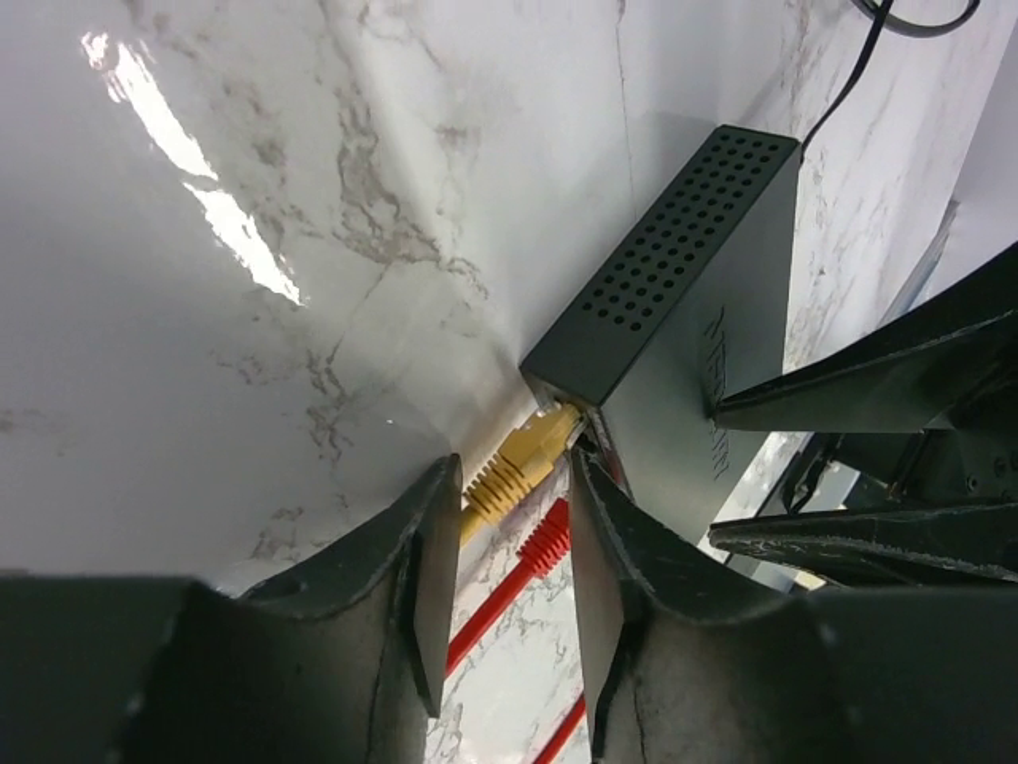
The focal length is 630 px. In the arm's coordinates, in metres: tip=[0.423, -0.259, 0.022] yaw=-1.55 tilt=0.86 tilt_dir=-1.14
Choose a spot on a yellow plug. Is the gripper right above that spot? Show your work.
Yellow plug: pixel (525, 457)
Spot straight below the gripper: (510, 461)
Error right in the picture ≈ 0.004 m
Error up in the picture ≈ 0.000 m
Picture right, in the arm's axes = (cos(yaw), sin(yaw)) = (cos(-1.55), sin(-1.55)) = (0.021, -1.000)
Picture up, in the arm's axes = (-sin(yaw), cos(yaw)) = (1.000, 0.021)
Move = error right × picture right + error up × picture up = 0.004 × (0.021, -1.000) + 0.000 × (1.000, 0.021) = (0.000, -0.004) m
Target = tip + move = (0.423, -0.259) + (0.000, -0.004) = (0.423, -0.263) m
Length of the move = √(0.000² + (-0.004)²) = 0.004 m
Lined up (within 0.02 m)? 0.004 < 0.02, so yes
